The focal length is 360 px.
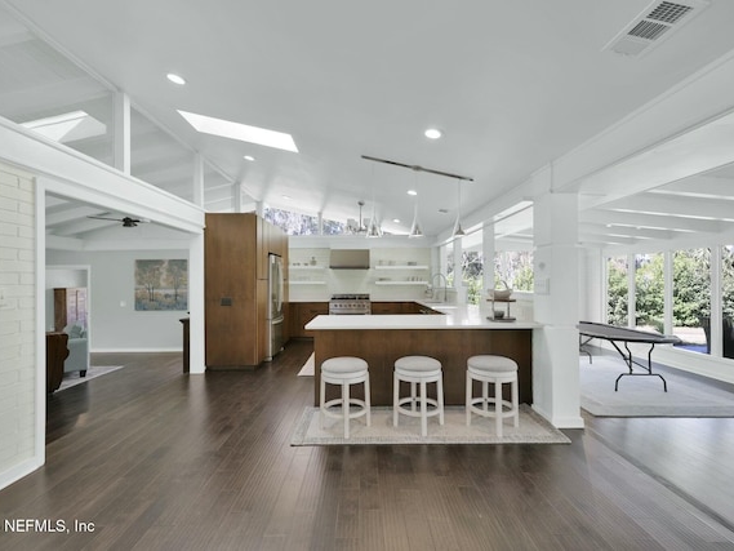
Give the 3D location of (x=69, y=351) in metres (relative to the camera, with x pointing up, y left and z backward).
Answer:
(-1.00, 3.91, -4.66)

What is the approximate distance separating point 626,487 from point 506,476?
745 mm

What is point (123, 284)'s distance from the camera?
6999 millimetres

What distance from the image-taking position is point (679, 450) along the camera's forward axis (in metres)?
2.87

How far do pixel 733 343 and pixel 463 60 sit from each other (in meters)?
5.85

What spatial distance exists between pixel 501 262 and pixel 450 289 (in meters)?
2.61

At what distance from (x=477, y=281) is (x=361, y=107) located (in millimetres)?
7031

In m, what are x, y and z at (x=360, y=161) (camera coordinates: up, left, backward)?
(1.33, 0.08, -4.18)

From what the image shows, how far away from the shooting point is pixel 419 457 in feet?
9.00

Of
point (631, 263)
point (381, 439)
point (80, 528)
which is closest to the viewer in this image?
point (80, 528)

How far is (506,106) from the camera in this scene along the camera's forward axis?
95.0 inches

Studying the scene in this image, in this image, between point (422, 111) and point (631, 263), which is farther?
point (631, 263)

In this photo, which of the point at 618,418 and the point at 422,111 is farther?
the point at 618,418

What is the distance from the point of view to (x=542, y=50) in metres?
1.83

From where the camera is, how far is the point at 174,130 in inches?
179

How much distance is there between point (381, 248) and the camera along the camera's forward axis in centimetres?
892

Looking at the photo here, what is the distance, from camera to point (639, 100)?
211 centimetres

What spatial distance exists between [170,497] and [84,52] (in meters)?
3.47

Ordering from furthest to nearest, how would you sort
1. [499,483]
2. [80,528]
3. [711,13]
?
[499,483] → [80,528] → [711,13]

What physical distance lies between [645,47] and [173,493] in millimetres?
3553

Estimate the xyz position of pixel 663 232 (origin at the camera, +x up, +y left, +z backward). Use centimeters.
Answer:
(72, -499, -604)

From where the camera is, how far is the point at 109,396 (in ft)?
14.0
